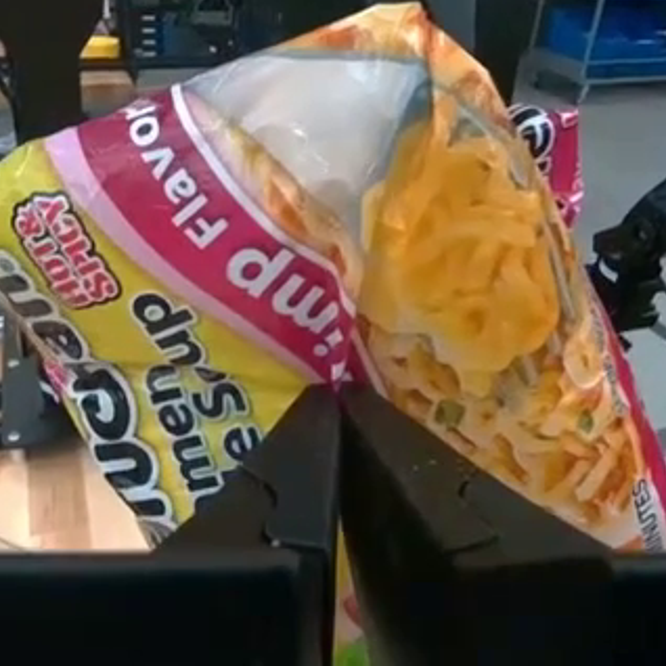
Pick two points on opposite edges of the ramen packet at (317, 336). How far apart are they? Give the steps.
Actual size ~ 8.0 cm
Edge pixels: (67, 406), (580, 264)
Apparent size = sqrt((580 - 67)**2 + (406 - 264)**2) = 532 px
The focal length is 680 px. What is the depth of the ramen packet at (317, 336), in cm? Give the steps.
Distance from the camera = focal length * actual size / apparent size = 680 * 8.0 / 532 = 10.2 cm
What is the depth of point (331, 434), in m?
0.085
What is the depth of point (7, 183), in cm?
9.6
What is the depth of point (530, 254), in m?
0.094
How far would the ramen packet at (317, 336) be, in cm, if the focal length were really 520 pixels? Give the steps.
Distance from the camera = focal length * actual size / apparent size = 520 * 8.0 / 532 = 7.8 cm
